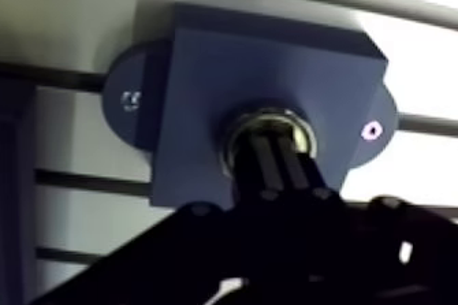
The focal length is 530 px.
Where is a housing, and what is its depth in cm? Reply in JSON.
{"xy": [209, 70], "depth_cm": 17.2}
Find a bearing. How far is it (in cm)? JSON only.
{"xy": [267, 115], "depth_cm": 17.5}
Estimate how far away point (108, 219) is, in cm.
23.9
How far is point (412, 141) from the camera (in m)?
0.219
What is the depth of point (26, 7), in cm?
18.6
